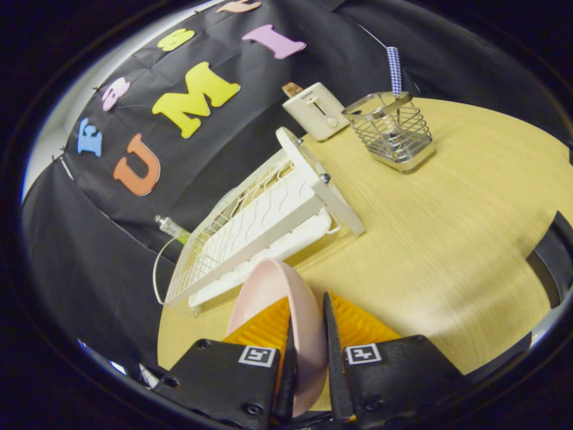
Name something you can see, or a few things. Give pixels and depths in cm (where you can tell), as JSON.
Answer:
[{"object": "spoon", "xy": [394, 70]}, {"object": "pale pink plate", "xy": [273, 292]}, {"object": "small white toaster", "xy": [316, 110], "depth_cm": 40.4}, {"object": "white dish rack", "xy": [262, 221]}, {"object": "wooden table", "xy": [459, 239], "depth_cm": 11.4}, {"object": "wire mesh basket", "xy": [394, 128]}]

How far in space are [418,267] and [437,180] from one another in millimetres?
123

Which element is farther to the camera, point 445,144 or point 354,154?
point 354,154

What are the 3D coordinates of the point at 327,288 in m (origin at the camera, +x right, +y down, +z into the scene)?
(0.041, 0.089, 0.186)

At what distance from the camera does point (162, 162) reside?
75.3 centimetres

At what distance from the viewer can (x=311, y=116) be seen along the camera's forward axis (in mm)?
421

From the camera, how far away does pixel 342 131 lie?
1.378 ft

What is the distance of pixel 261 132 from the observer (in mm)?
731

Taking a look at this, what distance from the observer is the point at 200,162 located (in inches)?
30.85

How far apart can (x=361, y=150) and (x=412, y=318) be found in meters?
0.312

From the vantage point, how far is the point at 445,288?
0.325ft

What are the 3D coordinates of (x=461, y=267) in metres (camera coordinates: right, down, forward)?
(0.138, 0.048, 0.098)

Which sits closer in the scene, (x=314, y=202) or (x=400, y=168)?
(x=314, y=202)

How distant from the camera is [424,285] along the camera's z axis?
4.57 inches

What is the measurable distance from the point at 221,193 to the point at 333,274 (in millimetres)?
794

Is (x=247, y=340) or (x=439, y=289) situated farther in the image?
(x=439, y=289)

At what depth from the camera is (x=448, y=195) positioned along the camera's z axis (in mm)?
148

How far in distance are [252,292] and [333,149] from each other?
356mm
